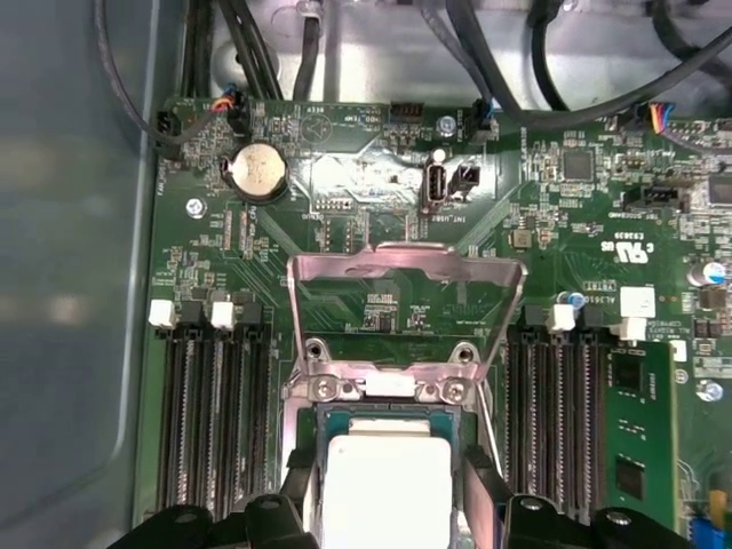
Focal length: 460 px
Along the viewing direction, how far away is the spot at pixel (x=423, y=469)? Tell me briefly. -> The depth is 5.9 in.
Distance between the spot at pixel (x=284, y=88) and the spot at pixel (x=703, y=69) please
Tell me briefly. -> Somewhere around 6.6 in.
How far is the spot at pixel (x=284, y=88) from where the picture was taken? Tell me briefly. -> It's 7.6 in away.
